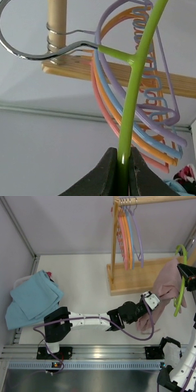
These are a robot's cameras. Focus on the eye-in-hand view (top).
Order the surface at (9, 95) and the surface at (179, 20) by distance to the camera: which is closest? surface at (179, 20)
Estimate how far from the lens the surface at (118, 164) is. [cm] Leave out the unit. 10.8
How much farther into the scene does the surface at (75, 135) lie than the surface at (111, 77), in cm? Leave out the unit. 71.6
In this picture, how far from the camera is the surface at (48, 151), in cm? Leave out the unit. 103.8
